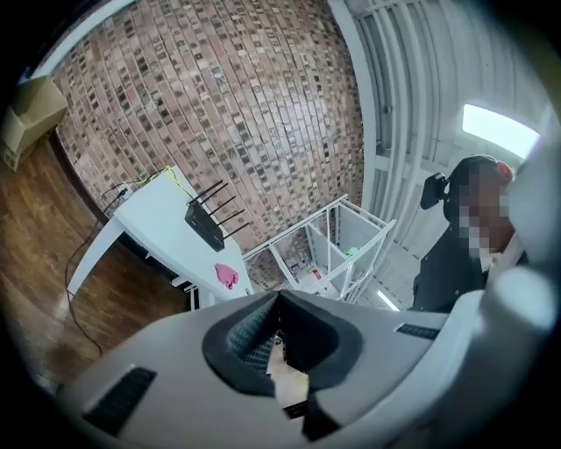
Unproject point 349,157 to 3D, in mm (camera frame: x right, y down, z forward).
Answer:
(721, -694, 1216)

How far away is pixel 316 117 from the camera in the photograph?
86.4 cm

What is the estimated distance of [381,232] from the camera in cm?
94.7

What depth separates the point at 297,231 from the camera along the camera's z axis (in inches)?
56.68

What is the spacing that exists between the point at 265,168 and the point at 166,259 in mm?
829

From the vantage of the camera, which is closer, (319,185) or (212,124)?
(212,124)

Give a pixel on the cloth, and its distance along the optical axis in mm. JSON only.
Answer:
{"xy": [227, 275], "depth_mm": 532}

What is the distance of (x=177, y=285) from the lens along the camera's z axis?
40.50 inches

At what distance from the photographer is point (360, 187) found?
1560 millimetres

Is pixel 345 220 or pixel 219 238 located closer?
pixel 219 238

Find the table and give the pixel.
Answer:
[154, 219]

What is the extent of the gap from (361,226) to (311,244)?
23.90 inches

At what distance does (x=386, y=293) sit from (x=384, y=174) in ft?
10.631

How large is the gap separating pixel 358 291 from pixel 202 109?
4.885 meters

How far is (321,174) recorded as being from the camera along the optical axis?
1.176m

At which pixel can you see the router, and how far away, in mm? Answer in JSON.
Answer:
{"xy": [202, 225], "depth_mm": 547}

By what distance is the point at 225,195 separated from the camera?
2.948ft

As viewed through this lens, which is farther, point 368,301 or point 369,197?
point 368,301

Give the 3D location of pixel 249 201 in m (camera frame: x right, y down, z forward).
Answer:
(-0.244, -0.172, 1.008)

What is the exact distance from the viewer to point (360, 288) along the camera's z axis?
10.701 feet
